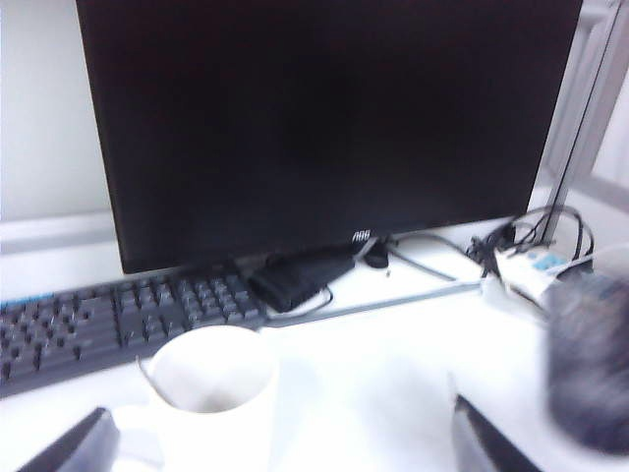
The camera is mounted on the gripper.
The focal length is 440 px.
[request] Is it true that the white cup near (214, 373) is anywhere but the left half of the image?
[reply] No
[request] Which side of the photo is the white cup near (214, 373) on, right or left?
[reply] Left
